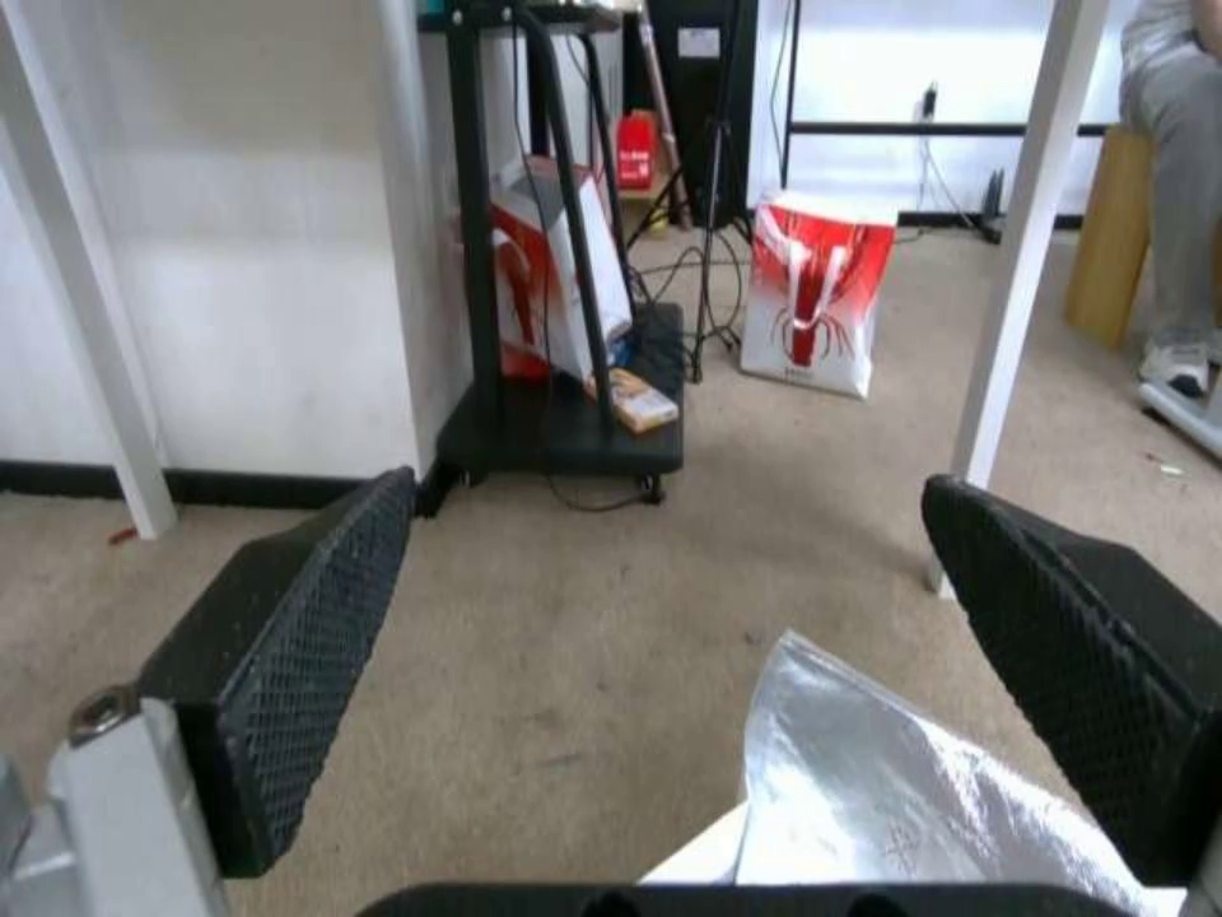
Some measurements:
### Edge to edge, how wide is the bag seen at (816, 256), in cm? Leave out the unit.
27.1

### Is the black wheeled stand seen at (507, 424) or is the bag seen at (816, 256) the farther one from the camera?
bag

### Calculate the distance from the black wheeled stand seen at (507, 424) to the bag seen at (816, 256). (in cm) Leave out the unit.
72.4

